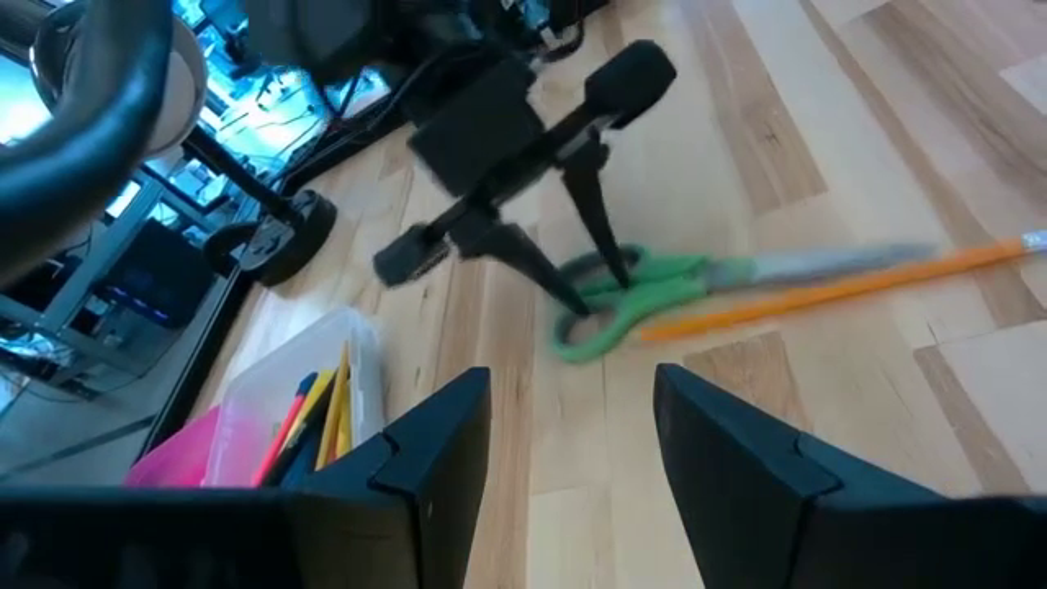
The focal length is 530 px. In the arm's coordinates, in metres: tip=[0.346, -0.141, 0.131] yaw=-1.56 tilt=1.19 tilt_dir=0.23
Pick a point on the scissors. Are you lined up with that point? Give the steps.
Scissors: pixel (674, 280)
Spot straight below the gripper: (738, 584)
Offset right in the image: about 0.010 m, after correcting for the viewing angle (in raw pixels, the point is left of the landing spot)
Offset up in the image: about 0.147 m
Image right, in the arm's axes = (cos(yaw), sin(yaw)) = (cos(-1.56), sin(-1.56)) = (0.011, -1.000)
Image up, in the arm's axes = (-sin(yaw), cos(yaw)) = (1.000, 0.011)
Move = offset right * image right + offset up * image up = 0.010 * (0.011, -1.000) + 0.147 * (1.000, 0.011) = (0.147, -0.008) m
Target = tip + move = (0.346, -0.141) + (0.147, -0.008) = (0.493, -0.149) m
Distance to move = sqrt(0.147^2 + (-0.008)^2) = 0.147 m
Lined up (within 0.02 m)? 0.147 >= 0.02, so no
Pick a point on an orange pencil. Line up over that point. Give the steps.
Orange pencil: pixel (1011, 247)
Spot straight below the gripper: (738, 584)
Offset right in the image: about 0.141 m
Offset up in the image: about 0.102 m
Image right, in the arm's axes = (cos(yaw), sin(yaw)) = (cos(-1.56), sin(-1.56)) = (0.011, -1.000)
Image up, in the arm's axes = (-sin(yaw), cos(yaw)) = (1.000, 0.011)
Move = offset right * image right + offset up * image up = 0.141 * (0.011, -1.000) + 0.102 * (1.000, 0.011) = (0.104, -0.140) m
Target = tip + move = (0.346, -0.141) + (0.104, -0.140) = (0.450, -0.281) m
Distance to move = sqrt(0.104^2 + (-0.140)^2) = 0.174 m
Lined up before moving (within 0.02 m)? 0.174 >= 0.02, so no
